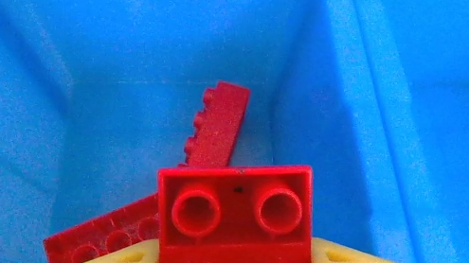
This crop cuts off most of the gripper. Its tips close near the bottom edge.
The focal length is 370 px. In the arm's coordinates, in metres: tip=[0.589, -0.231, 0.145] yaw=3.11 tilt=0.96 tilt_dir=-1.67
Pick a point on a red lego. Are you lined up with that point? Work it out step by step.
Red lego: pixel (234, 243)
Going straight down, the gripper lands at: (232, 260)
Error right in the picture ≈ -0.002 m
Error up in the picture ≈ 0.000 m
Picture right, in the arm's axes = (cos(yaw), sin(yaw)) = (cos(3.11), sin(3.11)) = (-1.000, 0.032)
Picture up, in the arm's axes = (-sin(yaw), cos(yaw)) = (-0.032, -1.000)
Move = error right * picture right + error up * picture up = -0.002 * (-1.000, 0.032) + 0.000 * (-0.032, -1.000) = (0.002, 0.000) m
Target = tip + move = (0.589, -0.231) + (0.002, 0.000) = (0.591, -0.231) m
Length of the move = sqrt(0.002^2 + 0.000^2) = 0.002 m
Lined up (within 0.02 m)? 0.002 < 0.02, so yes
